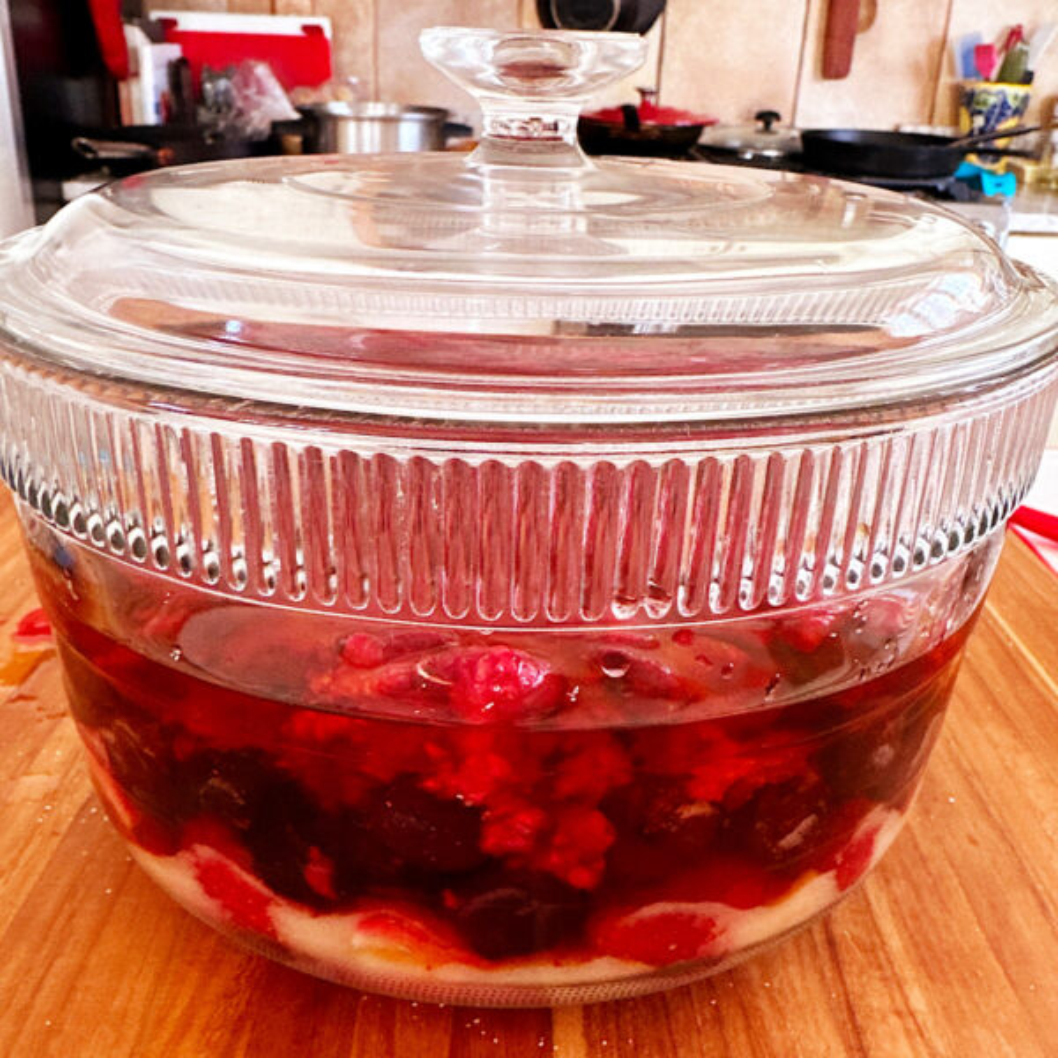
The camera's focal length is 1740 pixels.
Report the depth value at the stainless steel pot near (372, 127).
about 9.6 ft
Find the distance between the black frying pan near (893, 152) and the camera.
about 8.8 ft
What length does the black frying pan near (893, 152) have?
about 1.3 ft
